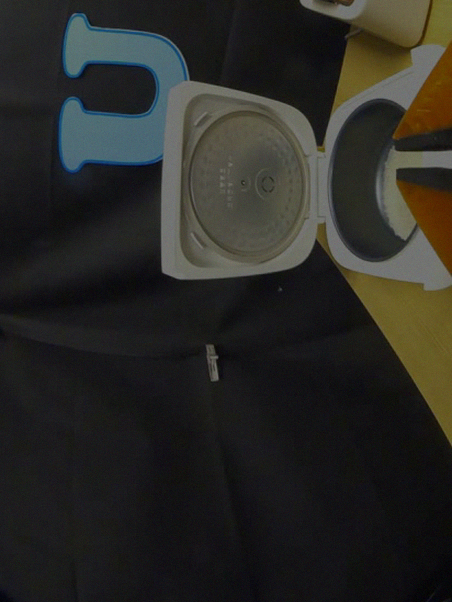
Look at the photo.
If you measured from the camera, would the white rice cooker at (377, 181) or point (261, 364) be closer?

white rice cooker at (377, 181)

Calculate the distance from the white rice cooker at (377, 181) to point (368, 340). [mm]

715

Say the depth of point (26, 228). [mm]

735

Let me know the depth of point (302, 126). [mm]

444

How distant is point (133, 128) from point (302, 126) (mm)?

398

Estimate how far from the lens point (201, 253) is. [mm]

421

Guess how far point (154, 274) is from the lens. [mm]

841

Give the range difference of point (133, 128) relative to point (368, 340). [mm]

-415

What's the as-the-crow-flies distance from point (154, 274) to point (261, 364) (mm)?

410

